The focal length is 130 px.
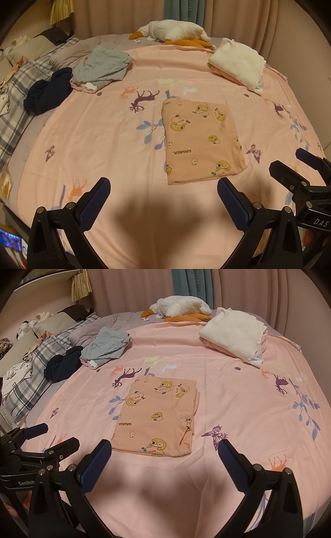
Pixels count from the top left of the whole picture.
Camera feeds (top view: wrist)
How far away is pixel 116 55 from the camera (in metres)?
0.475

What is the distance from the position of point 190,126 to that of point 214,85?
28.7 cm

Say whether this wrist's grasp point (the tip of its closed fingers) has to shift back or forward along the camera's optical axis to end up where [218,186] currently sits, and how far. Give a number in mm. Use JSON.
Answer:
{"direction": "back", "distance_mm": 28}

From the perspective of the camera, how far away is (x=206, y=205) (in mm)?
213

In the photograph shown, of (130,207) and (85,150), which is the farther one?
(85,150)

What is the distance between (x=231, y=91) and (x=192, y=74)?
18.5 cm

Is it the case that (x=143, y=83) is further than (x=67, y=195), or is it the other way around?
(x=143, y=83)

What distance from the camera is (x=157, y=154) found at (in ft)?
0.920

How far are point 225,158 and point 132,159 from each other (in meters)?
0.203

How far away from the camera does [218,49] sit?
45.0cm

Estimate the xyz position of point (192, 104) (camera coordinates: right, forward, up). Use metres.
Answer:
(0.079, 0.348, 0.107)

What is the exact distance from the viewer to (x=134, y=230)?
7.28 inches

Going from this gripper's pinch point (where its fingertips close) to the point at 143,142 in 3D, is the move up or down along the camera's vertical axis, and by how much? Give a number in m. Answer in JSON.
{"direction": "up", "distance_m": 0.033}

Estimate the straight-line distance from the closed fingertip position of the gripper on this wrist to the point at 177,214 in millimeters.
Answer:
127

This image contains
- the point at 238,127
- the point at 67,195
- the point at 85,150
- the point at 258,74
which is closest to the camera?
the point at 67,195

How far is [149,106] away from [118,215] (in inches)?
12.12

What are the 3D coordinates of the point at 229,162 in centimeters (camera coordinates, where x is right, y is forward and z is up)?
(14.1, 24.8, -4.6)

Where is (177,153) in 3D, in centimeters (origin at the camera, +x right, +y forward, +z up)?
(2.6, 25.9, -2.5)

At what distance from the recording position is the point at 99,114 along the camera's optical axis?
0.359m

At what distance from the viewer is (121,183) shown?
0.785 ft

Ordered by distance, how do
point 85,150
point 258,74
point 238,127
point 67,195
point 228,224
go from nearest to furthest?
point 228,224 < point 67,195 < point 85,150 < point 238,127 < point 258,74

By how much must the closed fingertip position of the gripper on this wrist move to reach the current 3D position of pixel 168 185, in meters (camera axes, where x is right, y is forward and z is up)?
(0.007, 0.108, -0.051)

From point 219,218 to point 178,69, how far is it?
592 millimetres

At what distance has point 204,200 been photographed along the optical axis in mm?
220

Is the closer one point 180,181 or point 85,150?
point 180,181

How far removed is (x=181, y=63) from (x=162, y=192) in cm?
54.9

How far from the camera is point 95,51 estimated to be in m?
0.444
